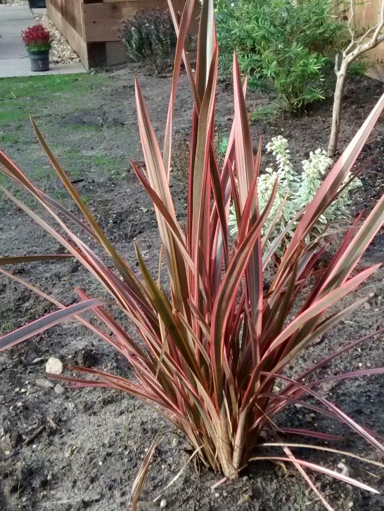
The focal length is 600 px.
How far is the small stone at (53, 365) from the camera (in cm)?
233.8
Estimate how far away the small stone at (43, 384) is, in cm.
225.0
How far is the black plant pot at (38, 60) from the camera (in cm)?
796.1
